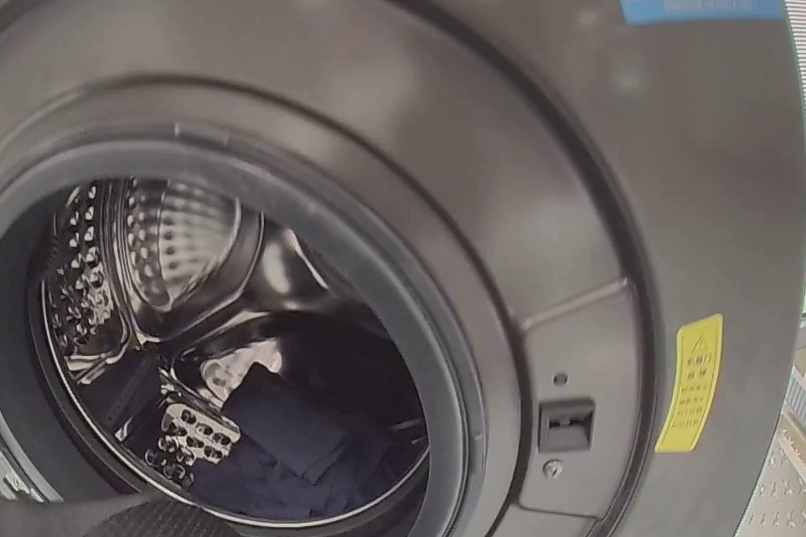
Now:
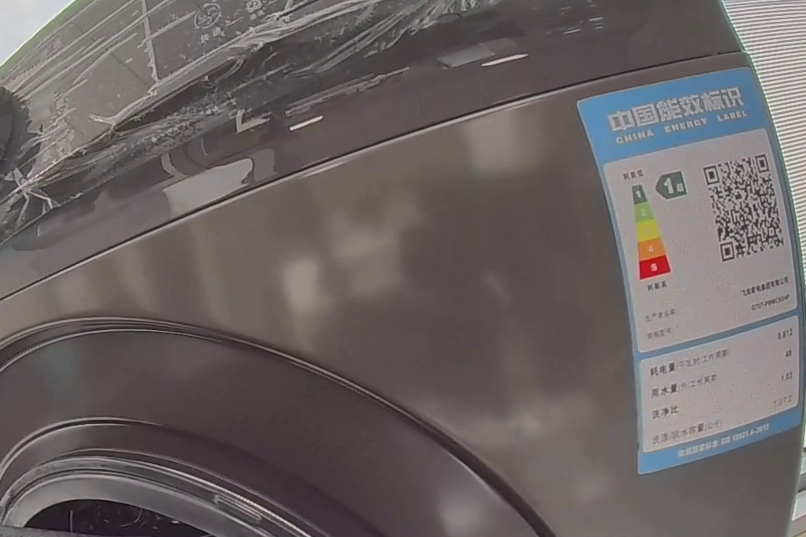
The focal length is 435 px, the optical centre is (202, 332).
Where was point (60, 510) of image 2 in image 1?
[26, 225]
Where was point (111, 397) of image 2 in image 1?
[65, 67]
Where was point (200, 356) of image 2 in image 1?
out of view
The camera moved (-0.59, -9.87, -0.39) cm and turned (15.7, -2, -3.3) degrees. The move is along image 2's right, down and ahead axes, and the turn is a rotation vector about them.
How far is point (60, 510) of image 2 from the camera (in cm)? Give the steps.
Match in image 1: (26, 225)
Lens distortion: too large to triangulate
Estimated depth ≈ 23.6 cm
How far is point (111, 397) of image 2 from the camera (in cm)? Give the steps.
Match in image 1: (65, 67)
Lens distortion: too large to triangulate
Estimated depth ≈ 19.8 cm
